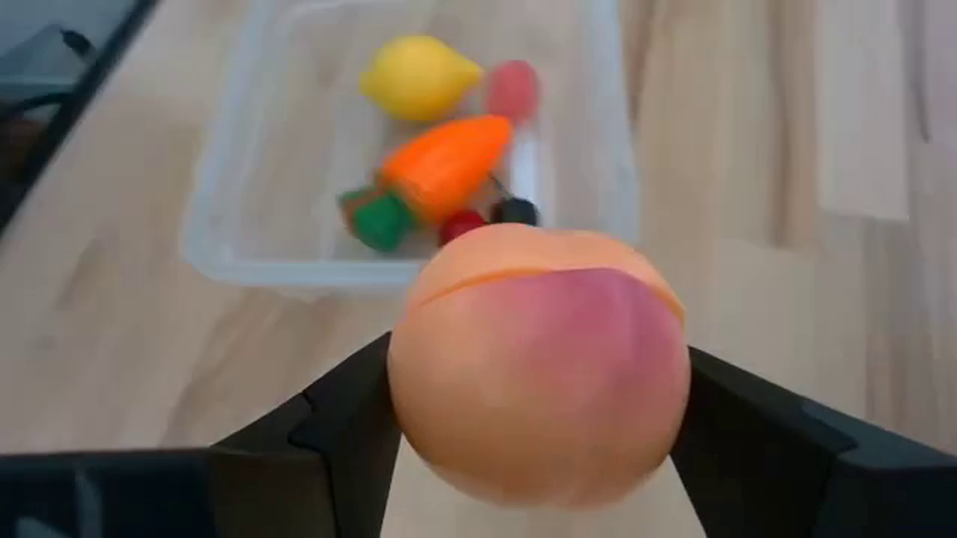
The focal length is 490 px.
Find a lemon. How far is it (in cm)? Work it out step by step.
Location: (420, 76)
Opposite edges: (377, 52), (456, 104)
Size in pixels = √((456 - 377)² + (104 - 52)²) = 95 px
Physical size ≈ 4.7 cm
Distance from the camera = focal length × physical size / size in pixels = 490 × 4.7 / 95 = 24.2 cm
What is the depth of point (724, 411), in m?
0.080
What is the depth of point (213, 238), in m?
0.191
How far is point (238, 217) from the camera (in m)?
0.265
